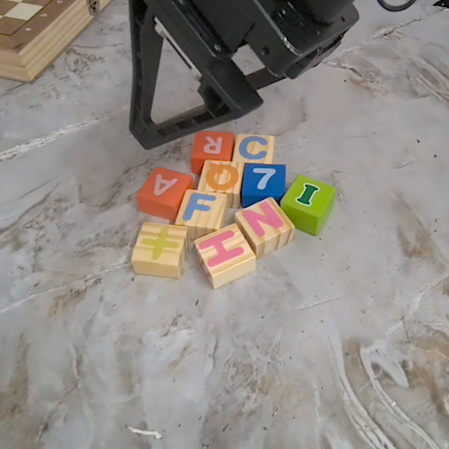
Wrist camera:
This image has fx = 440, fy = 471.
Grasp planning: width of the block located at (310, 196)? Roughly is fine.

3 centimeters

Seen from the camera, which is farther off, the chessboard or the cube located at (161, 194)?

the chessboard

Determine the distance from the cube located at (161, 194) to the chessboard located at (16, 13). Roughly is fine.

26 centimeters

